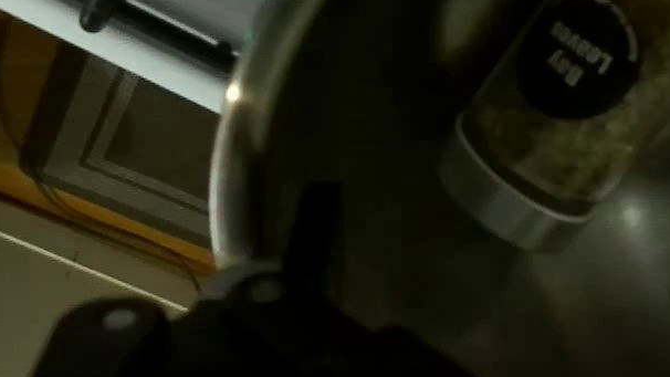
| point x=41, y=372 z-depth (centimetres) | 10.2 |
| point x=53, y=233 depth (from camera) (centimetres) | 179.2 |
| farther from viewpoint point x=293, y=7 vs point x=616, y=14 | point x=616, y=14 |
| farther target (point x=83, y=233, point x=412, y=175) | point x=83, y=233 |
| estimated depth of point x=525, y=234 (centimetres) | 20.1 |
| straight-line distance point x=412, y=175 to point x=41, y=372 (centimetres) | 12.0 |
